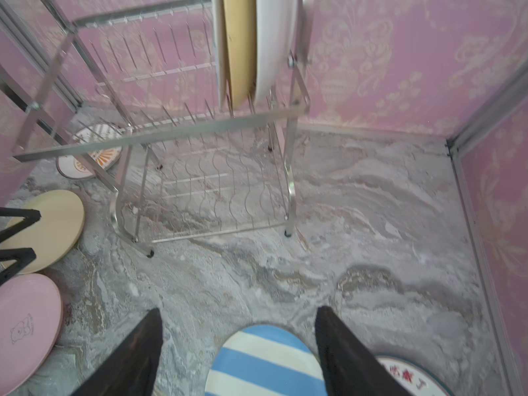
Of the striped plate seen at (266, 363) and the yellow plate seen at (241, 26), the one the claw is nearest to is the yellow plate.
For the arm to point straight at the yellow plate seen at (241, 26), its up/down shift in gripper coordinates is 11.9 cm up.
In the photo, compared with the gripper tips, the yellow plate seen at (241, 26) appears higher.
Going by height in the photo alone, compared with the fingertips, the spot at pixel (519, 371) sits lower.
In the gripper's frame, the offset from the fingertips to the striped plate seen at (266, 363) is 5.0 cm right, 33.1 cm down and 16.1 cm forward.
